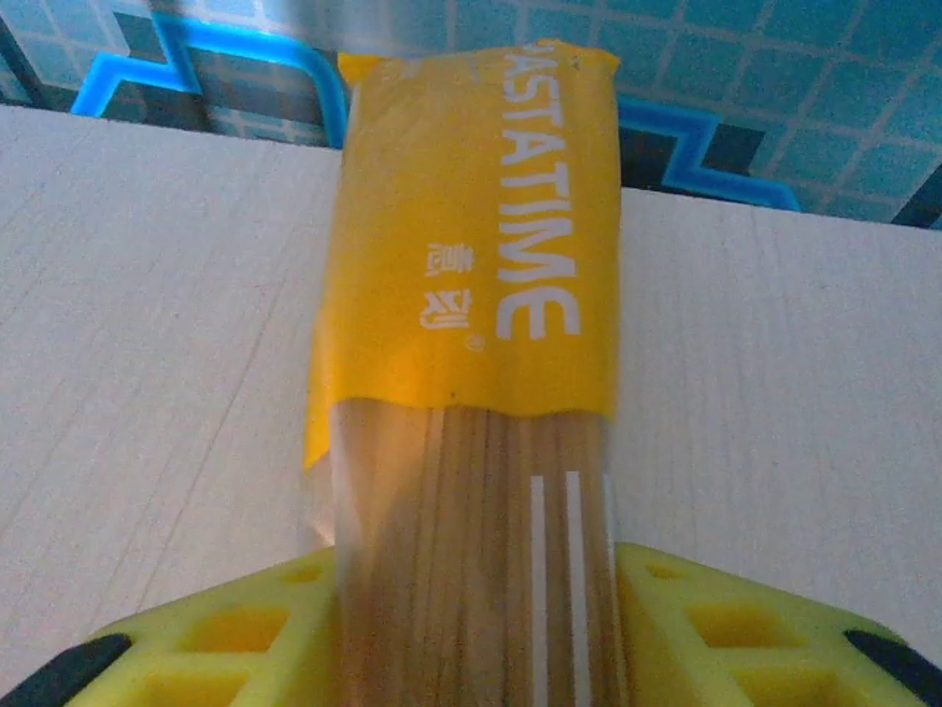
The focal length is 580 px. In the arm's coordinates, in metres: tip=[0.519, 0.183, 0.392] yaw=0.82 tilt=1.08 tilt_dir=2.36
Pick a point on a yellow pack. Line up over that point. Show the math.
Yellow pack: pixel (473, 286)
Where the gripper would land: (481, 573)
Offset right in the picture ~ -0.002 m
Offset up in the picture ~ 0.049 m
Picture right, in the arm's axes = (cos(yaw), sin(yaw)) = (cos(0.82), sin(0.82)) = (0.682, 0.731)
Picture up, in the arm's axes = (-sin(yaw), cos(yaw)) = (-0.731, 0.682)
Move = offset right * picture right + offset up * picture up = -0.002 * (0.682, 0.731) + 0.049 * (-0.731, 0.682) = (-0.037, 0.032) m
Target = tip + move = (0.519, 0.183) + (-0.037, 0.032) = (0.482, 0.215) m
Distance to move = sqrt((-0.037)**2 + 0.032**2) = 0.049 m
Already lined up (within 0.02 m)? 0.049 >= 0.02, so no
